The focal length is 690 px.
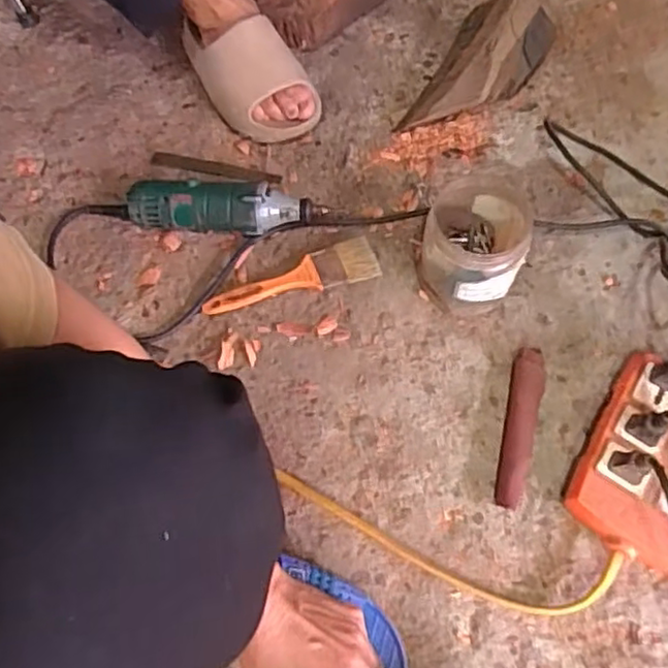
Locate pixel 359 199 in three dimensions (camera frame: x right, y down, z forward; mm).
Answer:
(27, -149, 750)

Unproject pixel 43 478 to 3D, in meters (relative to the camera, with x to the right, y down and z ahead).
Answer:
(-0.072, 0.036, 0.171)

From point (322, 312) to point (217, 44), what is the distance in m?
0.327

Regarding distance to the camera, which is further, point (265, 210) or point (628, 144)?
point (628, 144)

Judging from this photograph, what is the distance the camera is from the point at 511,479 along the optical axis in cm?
60.7

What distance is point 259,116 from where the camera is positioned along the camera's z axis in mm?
757

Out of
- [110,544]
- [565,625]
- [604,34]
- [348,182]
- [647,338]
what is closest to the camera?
[110,544]

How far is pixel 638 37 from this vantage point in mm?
868

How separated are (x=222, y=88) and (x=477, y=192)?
12.53 inches

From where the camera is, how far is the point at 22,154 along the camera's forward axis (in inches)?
30.48

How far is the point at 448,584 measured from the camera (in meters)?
0.597

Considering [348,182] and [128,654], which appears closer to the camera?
[128,654]

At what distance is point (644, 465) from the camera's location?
22.39 inches

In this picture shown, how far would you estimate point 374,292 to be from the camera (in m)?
0.706

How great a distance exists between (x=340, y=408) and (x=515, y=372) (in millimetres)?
167

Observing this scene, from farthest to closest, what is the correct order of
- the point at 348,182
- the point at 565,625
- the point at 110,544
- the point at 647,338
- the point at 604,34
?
the point at 604,34 > the point at 348,182 > the point at 647,338 > the point at 565,625 > the point at 110,544

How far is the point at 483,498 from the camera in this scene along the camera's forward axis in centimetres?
62.8

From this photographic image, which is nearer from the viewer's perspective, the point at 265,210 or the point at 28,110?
the point at 265,210

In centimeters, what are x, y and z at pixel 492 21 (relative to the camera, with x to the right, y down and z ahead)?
(19.0, -37.6, 80.9)

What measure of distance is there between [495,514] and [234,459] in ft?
1.545

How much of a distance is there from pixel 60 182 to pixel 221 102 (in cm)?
20.7

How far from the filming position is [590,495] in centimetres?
59.9

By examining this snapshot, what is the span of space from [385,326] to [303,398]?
0.111 meters
